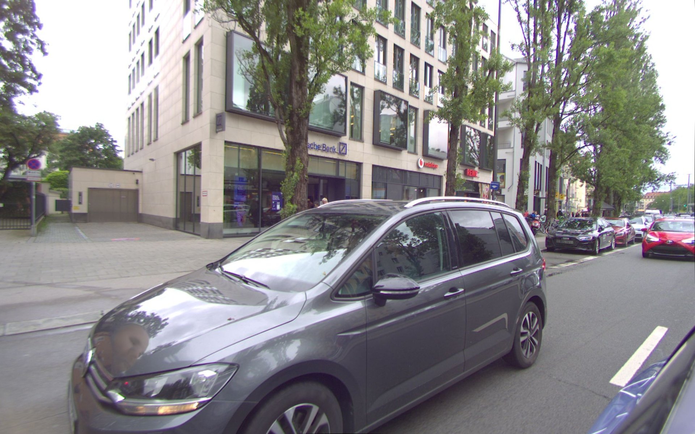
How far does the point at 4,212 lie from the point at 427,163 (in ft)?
100

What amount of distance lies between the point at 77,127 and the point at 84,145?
402 cm

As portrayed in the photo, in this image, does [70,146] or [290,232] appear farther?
[70,146]

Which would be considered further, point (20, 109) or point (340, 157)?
point (20, 109)

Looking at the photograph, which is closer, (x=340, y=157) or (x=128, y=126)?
(x=340, y=157)

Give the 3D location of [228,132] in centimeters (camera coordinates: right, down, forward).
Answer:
(-474, -322, 1495)

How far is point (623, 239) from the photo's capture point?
17413mm

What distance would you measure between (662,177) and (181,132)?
72875mm

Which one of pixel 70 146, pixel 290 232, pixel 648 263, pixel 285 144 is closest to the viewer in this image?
pixel 290 232

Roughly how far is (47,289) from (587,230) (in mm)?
16714

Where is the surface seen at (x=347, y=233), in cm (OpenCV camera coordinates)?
(5, 23, 399)

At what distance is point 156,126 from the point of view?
2262 cm

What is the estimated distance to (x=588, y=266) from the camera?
10.7 meters

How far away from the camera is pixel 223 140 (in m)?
14.8

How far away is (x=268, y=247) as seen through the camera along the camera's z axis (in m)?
3.33

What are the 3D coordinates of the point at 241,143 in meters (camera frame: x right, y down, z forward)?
(-4.37, -2.92, 15.58)

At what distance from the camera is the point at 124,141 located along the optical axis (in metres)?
31.3

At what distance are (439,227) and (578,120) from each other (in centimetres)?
2647

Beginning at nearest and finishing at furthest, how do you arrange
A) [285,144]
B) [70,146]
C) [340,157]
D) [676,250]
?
1. [285,144]
2. [676,250]
3. [340,157]
4. [70,146]

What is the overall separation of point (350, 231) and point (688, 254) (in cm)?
1452

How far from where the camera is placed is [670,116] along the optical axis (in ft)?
194

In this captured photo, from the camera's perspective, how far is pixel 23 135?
2443cm

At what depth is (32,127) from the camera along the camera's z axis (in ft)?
78.2
